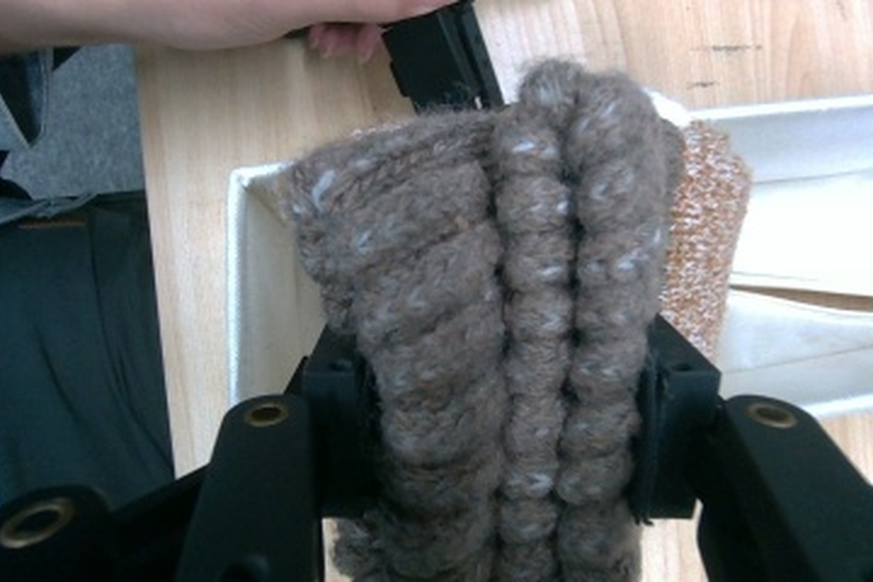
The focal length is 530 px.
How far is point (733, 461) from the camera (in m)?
0.067
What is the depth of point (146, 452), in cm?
29.4
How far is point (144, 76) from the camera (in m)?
0.260
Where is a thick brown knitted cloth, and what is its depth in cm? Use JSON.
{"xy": [481, 219], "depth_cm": 8.1}
